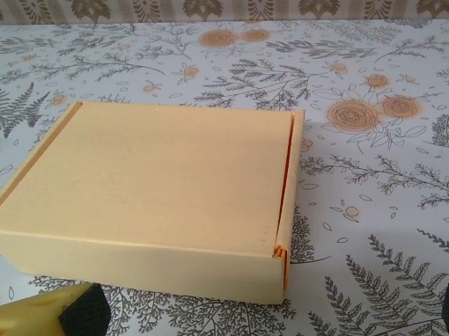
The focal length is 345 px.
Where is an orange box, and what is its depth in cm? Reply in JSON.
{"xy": [156, 193], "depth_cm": 17.1}
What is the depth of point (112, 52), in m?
0.354
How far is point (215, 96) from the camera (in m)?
0.296
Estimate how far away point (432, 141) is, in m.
0.252
